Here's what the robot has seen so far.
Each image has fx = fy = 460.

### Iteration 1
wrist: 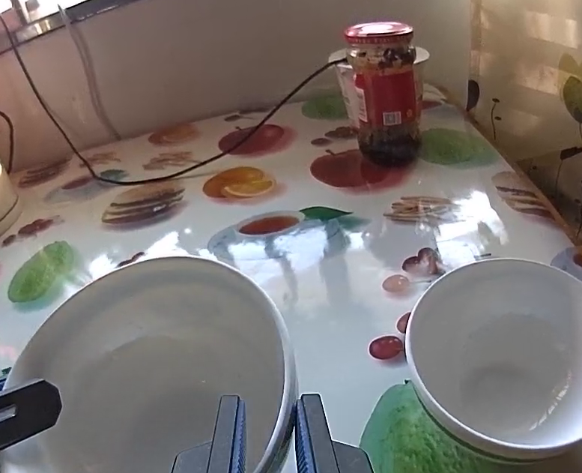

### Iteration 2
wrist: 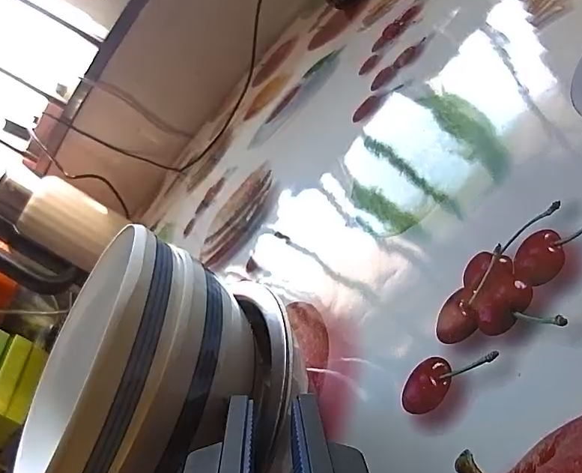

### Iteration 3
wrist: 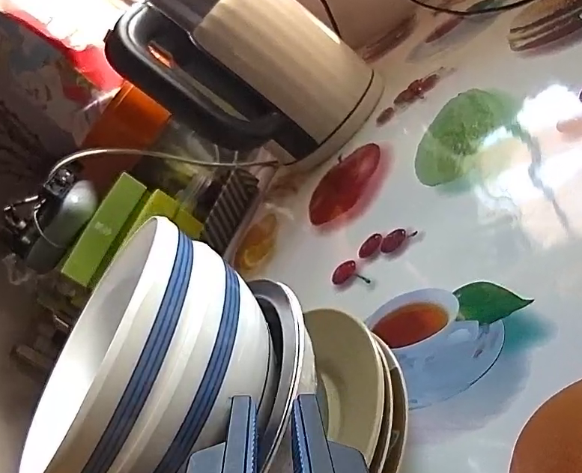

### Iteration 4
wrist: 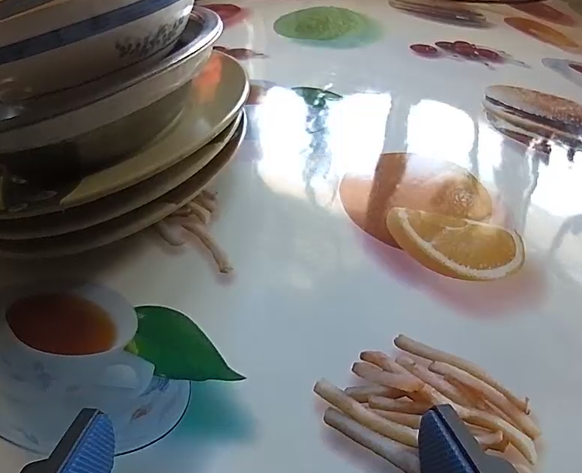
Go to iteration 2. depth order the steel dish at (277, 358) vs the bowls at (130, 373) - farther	the steel dish
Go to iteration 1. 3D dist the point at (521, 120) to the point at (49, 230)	57 centimeters
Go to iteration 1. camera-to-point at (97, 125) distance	65 centimeters
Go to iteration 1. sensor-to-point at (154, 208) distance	46 centimeters
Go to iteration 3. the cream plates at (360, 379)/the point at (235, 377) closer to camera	the point at (235, 377)
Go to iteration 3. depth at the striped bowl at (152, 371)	11 centimeters
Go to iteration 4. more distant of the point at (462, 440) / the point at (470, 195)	the point at (470, 195)
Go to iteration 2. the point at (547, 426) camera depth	9 centimeters
